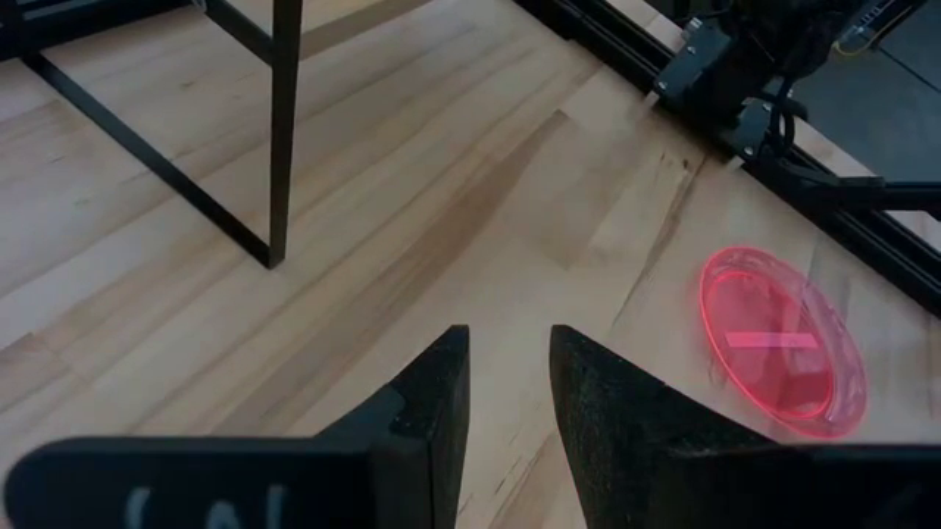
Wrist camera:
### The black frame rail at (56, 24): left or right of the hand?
left

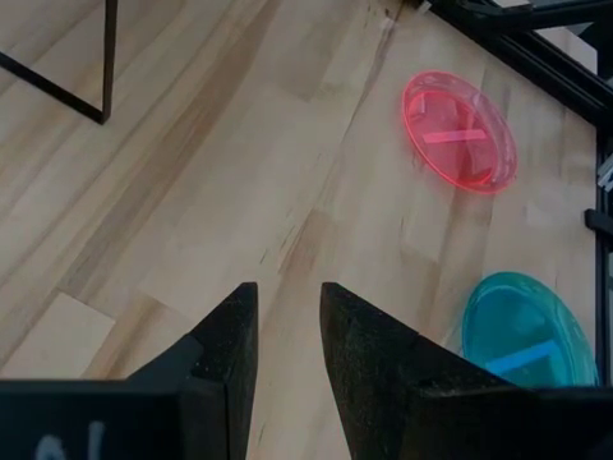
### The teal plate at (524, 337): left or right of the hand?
right

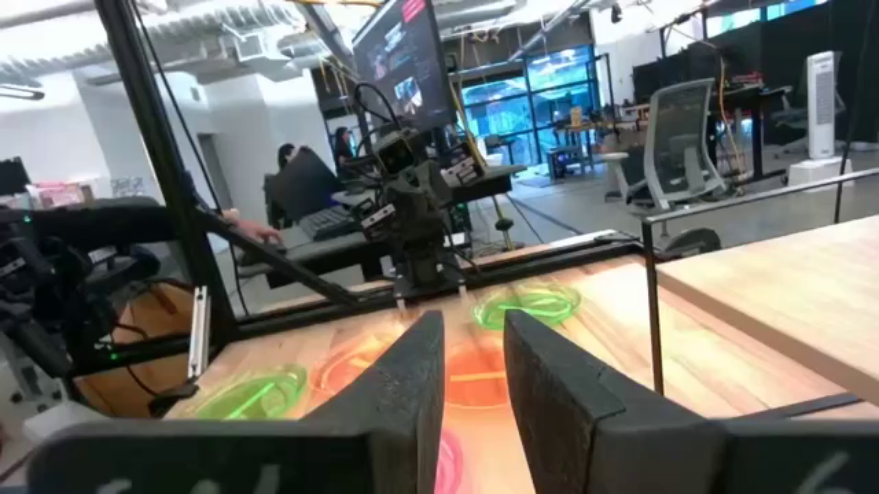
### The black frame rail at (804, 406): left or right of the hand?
right

